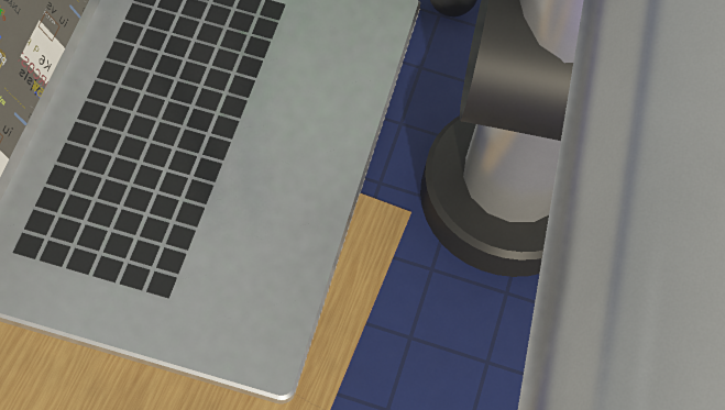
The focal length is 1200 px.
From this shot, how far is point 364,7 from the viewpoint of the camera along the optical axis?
94.2cm

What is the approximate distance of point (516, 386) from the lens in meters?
0.812

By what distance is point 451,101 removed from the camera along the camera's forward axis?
92.1 centimetres

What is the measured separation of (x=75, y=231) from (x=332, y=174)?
184 mm

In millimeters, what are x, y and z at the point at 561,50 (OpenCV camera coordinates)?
(112, -87, 677)

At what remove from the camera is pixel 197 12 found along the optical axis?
924 mm

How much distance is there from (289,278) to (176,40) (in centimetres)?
21.6

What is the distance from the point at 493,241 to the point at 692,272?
52.0cm

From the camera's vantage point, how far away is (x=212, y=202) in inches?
33.30

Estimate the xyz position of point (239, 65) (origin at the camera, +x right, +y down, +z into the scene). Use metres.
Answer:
(-0.092, -0.105, 0.903)

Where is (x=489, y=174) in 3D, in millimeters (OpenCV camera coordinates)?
(84, -21, 802)

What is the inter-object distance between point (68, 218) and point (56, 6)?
0.164m

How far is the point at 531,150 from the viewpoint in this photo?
0.754 m

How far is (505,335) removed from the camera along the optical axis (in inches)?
32.67

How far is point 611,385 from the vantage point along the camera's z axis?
30.0 cm

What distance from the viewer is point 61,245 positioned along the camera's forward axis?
819mm
